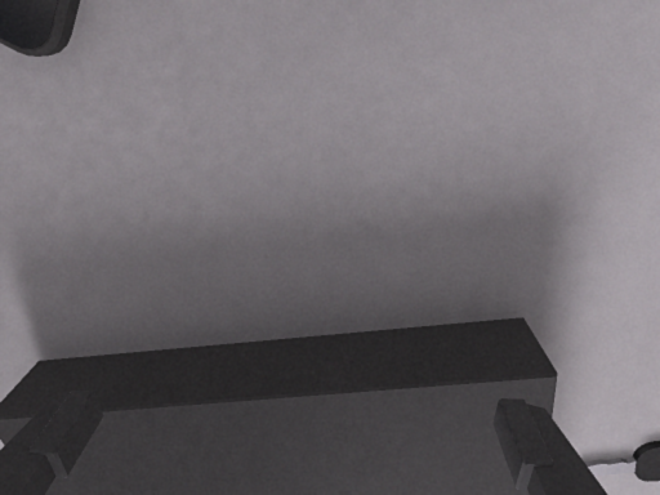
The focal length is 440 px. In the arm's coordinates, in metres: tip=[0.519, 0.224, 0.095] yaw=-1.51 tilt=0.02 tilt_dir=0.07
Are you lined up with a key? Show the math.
Key: pixel (637, 464)
Spot straight below the gripper: (311, 285)
Offset right in the image ≈ 0.140 m
Offset up in the image ≈ -0.088 m
Image right, in the arm's axes = (cos(yaw), sin(yaw)) = (cos(-1.51), sin(-1.51)) = (0.061, -0.998)
Image up, in the arm's axes = (-sin(yaw), cos(yaw)) = (0.998, 0.061)
Move = offset right × image right + offset up × image up = 0.140 × (0.061, -0.998) + (-0.088) × (0.998, 0.061) = (-0.079, -0.145) m
Target = tip + move = (0.519, 0.224) + (-0.079, -0.145) = (0.440, 0.079) m
Length of the move = √((-0.079)² + (-0.145)²) = 0.165 m
Lined up (within 0.02 m)? 0.165 ≥ 0.02, so no
